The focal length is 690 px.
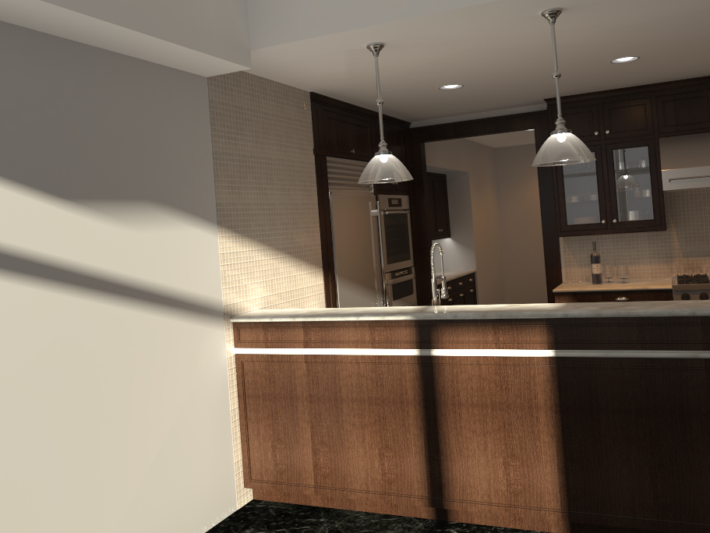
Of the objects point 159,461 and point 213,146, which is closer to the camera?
point 159,461

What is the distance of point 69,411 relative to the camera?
2.99 m

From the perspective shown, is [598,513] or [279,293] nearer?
[598,513]

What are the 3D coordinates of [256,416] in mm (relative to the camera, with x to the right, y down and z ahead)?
(-566, 861, 4055)

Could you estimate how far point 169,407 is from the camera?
3555 millimetres

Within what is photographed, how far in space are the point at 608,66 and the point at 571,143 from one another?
6.26ft

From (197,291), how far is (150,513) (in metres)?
1.12

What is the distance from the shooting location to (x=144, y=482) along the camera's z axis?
11.1 ft

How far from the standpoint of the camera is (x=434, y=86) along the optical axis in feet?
17.0

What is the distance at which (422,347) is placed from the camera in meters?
3.58

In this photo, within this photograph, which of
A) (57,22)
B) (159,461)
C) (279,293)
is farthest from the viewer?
(279,293)

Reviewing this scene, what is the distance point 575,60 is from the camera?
181 inches

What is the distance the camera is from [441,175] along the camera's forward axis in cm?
871

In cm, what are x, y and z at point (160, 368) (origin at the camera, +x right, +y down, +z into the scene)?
(-97, 51, 350)

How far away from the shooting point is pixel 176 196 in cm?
365

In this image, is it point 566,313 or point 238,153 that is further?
point 238,153

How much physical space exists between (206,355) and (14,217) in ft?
4.58

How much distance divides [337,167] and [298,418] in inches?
89.0

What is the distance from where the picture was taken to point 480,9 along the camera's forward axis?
3.32 meters

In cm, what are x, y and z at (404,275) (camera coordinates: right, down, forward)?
(47, 8, 656)

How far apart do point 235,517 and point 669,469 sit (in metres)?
2.28

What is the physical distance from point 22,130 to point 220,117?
4.59 ft

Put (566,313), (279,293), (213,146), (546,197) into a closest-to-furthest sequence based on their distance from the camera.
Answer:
(566,313) < (213,146) < (279,293) < (546,197)
